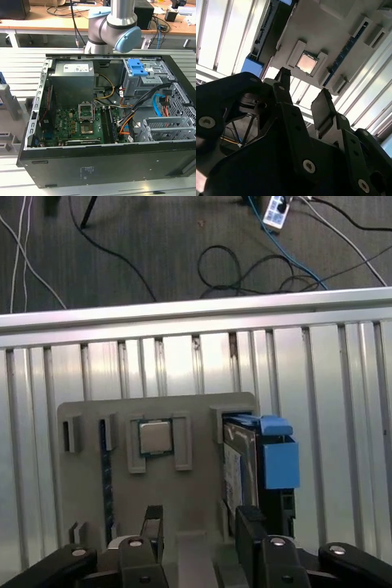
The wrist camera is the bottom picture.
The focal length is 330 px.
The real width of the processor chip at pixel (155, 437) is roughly 0.031 meters.
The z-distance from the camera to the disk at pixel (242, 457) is 0.223 meters.
